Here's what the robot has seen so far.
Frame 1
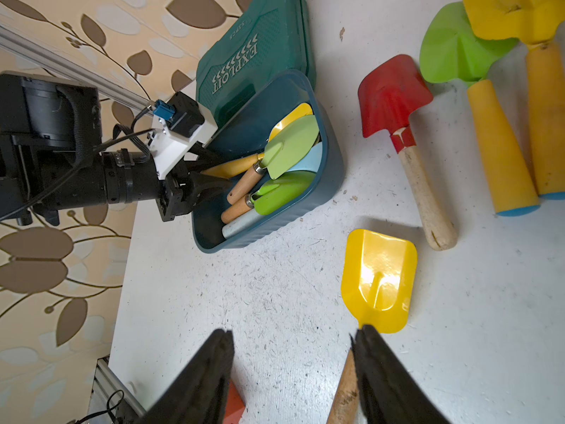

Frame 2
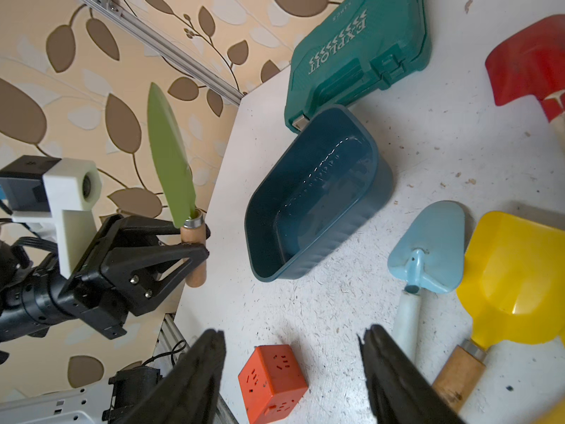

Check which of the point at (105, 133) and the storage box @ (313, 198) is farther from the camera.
point at (105, 133)
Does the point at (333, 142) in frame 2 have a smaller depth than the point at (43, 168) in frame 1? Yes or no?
No.
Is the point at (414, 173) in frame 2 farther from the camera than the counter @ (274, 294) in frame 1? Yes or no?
No.
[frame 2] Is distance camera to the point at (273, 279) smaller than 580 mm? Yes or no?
Yes.
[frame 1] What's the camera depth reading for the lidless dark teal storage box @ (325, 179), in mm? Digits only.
247
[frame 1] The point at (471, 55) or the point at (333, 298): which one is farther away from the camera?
point at (333, 298)
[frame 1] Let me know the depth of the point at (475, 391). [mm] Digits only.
180
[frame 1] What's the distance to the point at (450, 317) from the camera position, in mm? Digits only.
197
